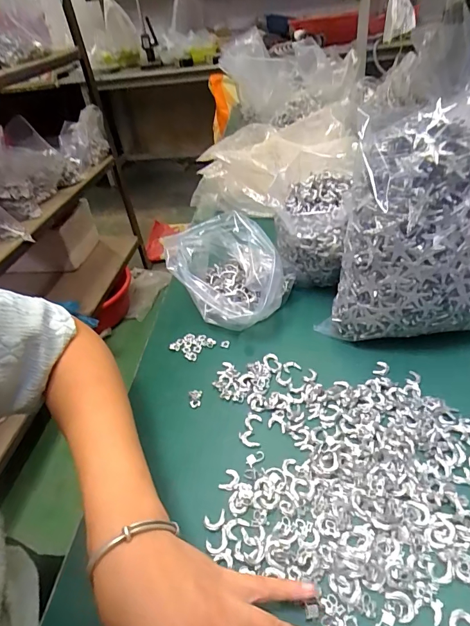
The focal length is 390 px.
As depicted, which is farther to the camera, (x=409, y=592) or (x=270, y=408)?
(x=270, y=408)

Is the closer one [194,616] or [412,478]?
[194,616]

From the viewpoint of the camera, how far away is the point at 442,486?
31.8cm

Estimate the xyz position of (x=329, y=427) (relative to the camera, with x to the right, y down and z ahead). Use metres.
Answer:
(0.091, 0.110, 0.376)

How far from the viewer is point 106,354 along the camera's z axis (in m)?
0.37

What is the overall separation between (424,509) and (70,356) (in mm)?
316

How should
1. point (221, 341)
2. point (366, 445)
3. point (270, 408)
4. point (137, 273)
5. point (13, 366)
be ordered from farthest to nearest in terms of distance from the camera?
point (137, 273) → point (221, 341) → point (270, 408) → point (366, 445) → point (13, 366)

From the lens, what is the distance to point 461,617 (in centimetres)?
25.3

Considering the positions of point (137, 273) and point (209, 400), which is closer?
point (209, 400)

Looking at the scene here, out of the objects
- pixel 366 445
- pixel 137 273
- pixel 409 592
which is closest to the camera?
pixel 409 592

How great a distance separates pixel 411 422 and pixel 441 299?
125 mm

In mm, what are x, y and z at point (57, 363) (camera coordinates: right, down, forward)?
(-152, 43, 336)

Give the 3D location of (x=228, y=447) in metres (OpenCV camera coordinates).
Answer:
(-0.006, 0.127, 0.366)

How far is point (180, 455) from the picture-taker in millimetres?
363

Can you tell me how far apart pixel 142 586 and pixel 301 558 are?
4.67 inches

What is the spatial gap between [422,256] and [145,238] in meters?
2.05

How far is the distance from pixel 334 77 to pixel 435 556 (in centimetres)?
101.6

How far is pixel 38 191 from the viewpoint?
1289 mm

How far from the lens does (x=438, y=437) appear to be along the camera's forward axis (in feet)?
1.15

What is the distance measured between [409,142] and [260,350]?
0.27 meters

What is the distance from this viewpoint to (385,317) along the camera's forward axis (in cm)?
41.1

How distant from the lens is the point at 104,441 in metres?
0.30

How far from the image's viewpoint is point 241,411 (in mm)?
400
